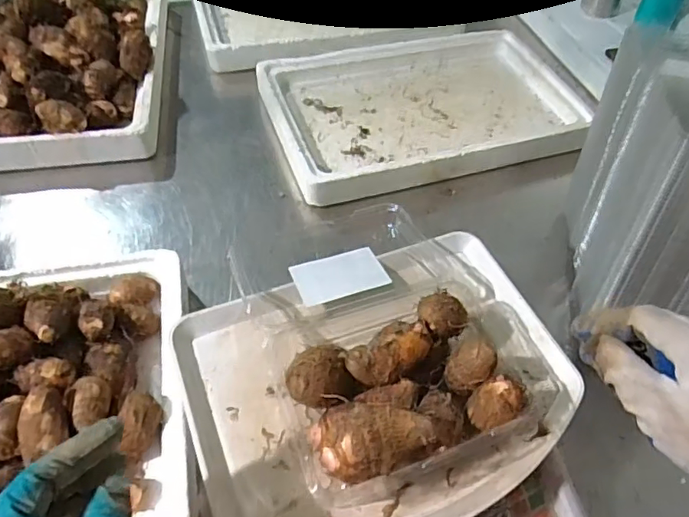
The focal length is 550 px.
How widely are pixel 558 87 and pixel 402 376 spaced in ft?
2.300

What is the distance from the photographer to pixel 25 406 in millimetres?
454

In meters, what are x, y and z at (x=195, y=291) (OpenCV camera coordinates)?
(-0.172, 0.039, 0.651)

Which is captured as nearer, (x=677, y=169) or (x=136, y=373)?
(x=677, y=169)

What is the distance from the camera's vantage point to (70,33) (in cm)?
84.3

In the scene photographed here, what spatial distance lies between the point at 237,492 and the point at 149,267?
0.310 m

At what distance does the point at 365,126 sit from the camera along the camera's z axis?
83.4cm

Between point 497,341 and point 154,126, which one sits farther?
point 154,126

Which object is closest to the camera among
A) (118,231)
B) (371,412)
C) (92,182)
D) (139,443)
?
(371,412)

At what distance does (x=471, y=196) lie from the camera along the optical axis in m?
0.762

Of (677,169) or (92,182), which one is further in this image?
(92,182)

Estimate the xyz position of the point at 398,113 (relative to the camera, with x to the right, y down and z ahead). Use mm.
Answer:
(86, -229, 861)

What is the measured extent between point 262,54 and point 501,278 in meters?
0.606

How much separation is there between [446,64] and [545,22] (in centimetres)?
33.5

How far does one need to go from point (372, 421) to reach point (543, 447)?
0.488ft

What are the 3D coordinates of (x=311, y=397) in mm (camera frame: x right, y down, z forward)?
(-22, 96, 381)

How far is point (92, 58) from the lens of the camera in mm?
829

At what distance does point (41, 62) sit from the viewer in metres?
0.788

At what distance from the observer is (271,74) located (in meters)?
0.874

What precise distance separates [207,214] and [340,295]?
32.0 cm

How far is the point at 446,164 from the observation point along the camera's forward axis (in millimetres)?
754

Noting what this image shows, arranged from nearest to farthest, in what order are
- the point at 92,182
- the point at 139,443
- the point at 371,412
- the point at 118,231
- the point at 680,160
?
the point at 371,412, the point at 680,160, the point at 139,443, the point at 118,231, the point at 92,182

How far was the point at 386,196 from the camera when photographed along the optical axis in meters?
0.739
